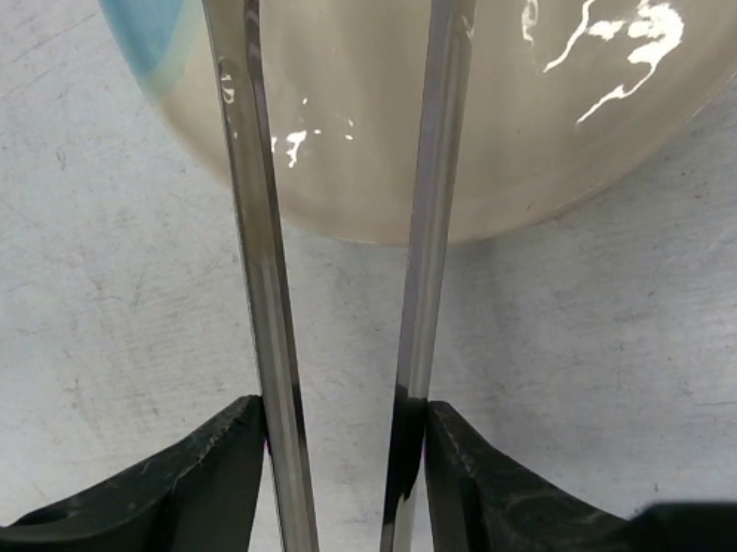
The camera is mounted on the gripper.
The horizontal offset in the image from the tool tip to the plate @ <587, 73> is 6.1 centimetres right.
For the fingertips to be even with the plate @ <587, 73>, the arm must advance 6.5 centimetres.
